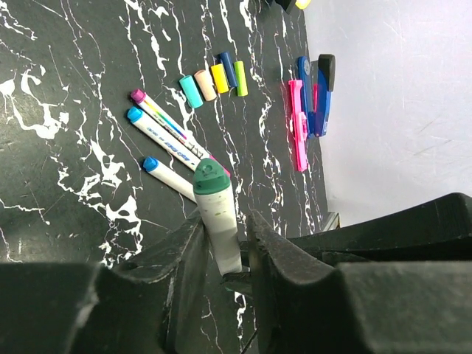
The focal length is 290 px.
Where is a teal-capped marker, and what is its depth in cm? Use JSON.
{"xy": [212, 182], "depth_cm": 11.3}
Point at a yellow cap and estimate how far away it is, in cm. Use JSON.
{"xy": [217, 69], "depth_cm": 31.6}
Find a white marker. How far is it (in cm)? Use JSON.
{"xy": [156, 169], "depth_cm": 24.3}
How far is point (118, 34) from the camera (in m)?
0.23
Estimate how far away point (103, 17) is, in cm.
21.5
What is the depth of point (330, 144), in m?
0.65
